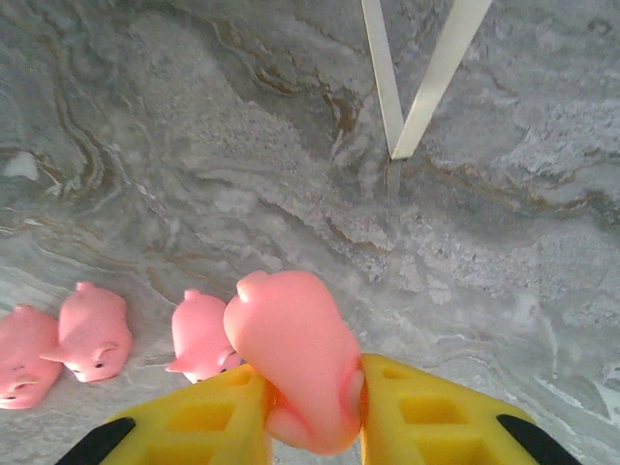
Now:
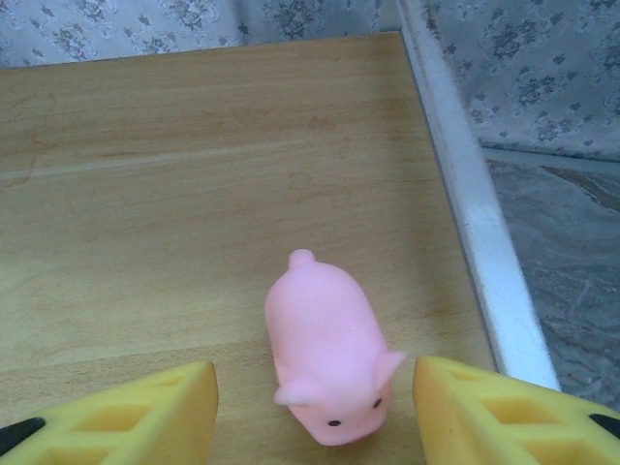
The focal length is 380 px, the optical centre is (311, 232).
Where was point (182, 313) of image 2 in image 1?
out of view
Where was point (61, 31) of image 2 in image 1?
out of view
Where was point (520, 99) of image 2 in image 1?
out of view
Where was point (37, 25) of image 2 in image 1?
out of view
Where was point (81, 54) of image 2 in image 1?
out of view
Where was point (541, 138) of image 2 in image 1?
out of view
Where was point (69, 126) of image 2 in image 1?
out of view
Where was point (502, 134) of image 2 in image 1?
out of view
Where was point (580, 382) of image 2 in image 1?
out of view
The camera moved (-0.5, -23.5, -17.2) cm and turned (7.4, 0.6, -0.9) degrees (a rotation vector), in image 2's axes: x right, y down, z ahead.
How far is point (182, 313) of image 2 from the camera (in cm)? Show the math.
In image 1: out of view, so can't triangulate
Depth ~ 11.9 cm
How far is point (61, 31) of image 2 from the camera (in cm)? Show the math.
In image 1: out of view, so can't triangulate
Depth ~ 46.3 cm
